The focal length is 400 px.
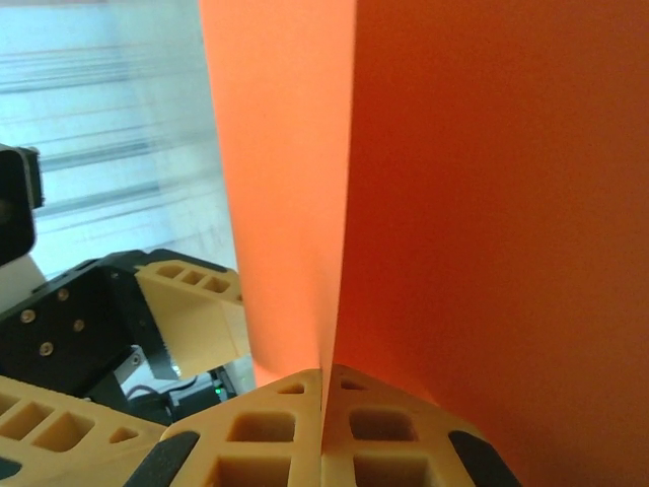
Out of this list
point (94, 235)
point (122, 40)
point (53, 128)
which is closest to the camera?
point (122, 40)

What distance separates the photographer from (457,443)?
0.060 metres

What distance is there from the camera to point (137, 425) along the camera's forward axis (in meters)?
0.104

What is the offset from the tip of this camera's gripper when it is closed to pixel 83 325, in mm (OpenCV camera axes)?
(-102, 2, 74)

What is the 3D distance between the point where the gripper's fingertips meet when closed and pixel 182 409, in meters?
0.469

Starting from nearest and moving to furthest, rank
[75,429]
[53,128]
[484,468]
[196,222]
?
[484,468] < [75,429] < [196,222] < [53,128]

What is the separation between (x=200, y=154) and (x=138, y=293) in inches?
4.45

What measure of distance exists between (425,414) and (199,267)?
0.450 ft

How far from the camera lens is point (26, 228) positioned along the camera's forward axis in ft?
0.488

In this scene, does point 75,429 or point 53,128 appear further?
point 53,128

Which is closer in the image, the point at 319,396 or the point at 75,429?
the point at 319,396

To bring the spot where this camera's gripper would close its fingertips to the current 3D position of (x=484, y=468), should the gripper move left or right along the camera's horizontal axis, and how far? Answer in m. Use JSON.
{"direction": "right", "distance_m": 0.022}

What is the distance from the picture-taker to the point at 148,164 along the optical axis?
2.180ft

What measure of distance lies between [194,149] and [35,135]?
1.531 feet

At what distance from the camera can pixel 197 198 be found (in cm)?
32.3

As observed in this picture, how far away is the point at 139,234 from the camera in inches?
27.61

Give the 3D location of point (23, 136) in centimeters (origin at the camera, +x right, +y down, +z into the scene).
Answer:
(-43.5, -15.3, 57.7)

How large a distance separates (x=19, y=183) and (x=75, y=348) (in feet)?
0.227

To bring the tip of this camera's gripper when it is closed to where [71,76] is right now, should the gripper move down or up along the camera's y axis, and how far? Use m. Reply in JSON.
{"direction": "up", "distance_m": 0.273}

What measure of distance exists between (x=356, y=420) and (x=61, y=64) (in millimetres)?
684

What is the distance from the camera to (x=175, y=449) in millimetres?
59

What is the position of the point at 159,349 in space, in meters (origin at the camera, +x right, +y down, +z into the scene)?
(-0.077, 0.051, 0.188)

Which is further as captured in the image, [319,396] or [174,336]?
[174,336]

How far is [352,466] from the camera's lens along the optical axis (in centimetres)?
5.5

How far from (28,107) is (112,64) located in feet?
0.429

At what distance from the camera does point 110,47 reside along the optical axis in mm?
583

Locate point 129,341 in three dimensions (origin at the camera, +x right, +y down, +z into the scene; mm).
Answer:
(-93, 48, 191)
